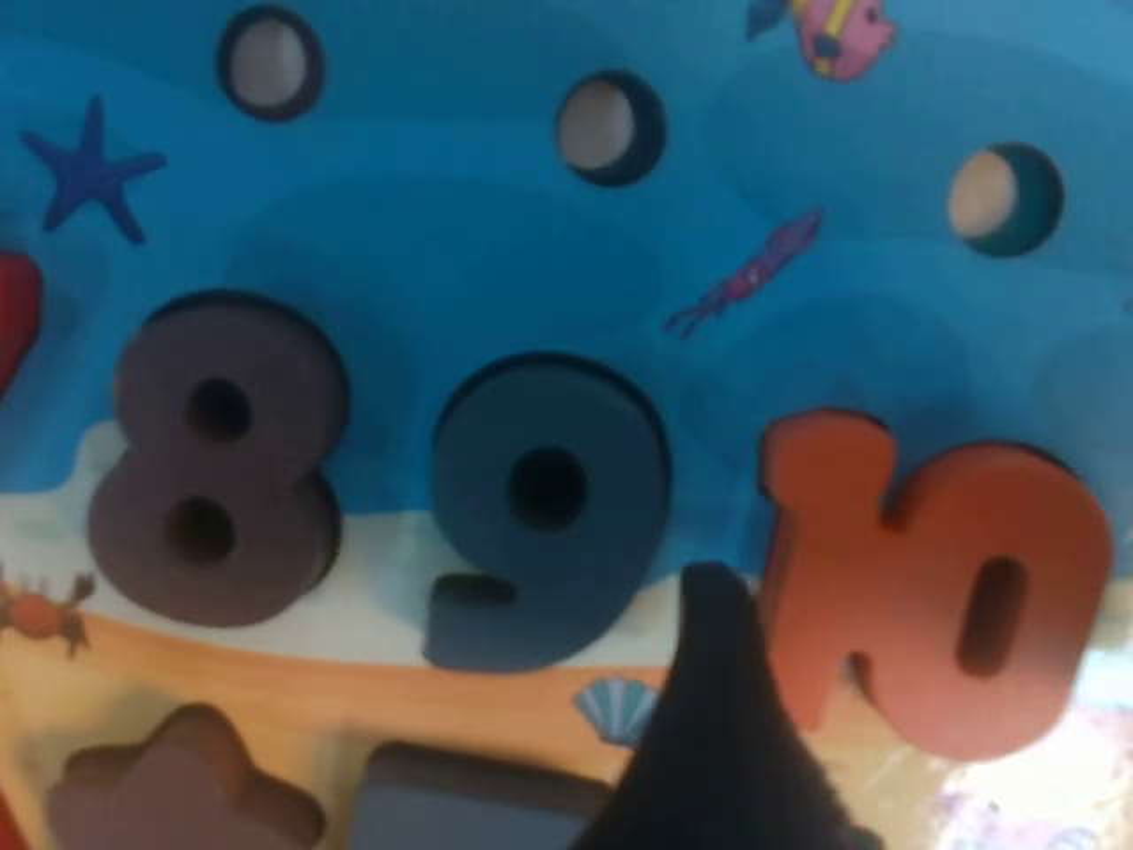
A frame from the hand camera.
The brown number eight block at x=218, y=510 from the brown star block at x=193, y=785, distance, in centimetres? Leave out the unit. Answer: 3.5
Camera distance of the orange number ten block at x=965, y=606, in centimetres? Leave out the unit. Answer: 12.5
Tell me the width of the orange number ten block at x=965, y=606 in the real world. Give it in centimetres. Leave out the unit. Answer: 3.7
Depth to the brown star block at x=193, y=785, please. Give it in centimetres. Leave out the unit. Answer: 13.6
